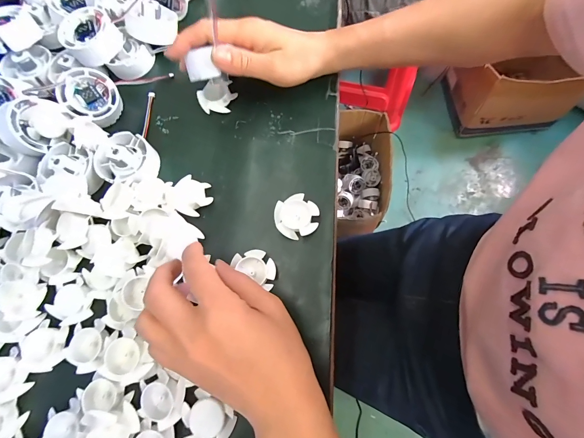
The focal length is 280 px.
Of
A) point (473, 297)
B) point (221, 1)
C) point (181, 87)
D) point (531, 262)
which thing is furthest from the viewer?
point (221, 1)

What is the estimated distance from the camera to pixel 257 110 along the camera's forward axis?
30.8 cm

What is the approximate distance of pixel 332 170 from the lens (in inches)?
11.24

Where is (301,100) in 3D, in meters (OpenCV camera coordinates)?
(0.010, -0.130, 0.310)

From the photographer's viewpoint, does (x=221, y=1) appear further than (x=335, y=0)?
Yes

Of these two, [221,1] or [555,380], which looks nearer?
[555,380]

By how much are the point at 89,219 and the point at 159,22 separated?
23.4cm

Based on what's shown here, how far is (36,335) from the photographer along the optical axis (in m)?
0.25

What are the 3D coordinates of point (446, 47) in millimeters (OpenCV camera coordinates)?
(152, -169, 280)

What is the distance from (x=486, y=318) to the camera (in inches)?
10.27

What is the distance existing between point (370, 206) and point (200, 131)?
23.80 inches

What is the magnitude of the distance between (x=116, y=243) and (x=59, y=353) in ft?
0.33

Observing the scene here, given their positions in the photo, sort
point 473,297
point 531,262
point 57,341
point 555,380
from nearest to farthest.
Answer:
1. point 555,380
2. point 531,262
3. point 57,341
4. point 473,297

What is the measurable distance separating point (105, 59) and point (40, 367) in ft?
0.99

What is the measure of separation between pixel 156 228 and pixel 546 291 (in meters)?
0.31

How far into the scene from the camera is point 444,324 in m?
0.37

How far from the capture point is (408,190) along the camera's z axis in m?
1.04

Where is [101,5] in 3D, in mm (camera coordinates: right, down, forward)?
(-215, -240, 321)

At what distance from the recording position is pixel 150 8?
12.30 inches

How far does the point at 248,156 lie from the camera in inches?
11.53

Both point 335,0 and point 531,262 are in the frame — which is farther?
point 335,0

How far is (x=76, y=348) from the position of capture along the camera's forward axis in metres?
0.24

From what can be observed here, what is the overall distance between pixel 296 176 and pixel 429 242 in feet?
0.85
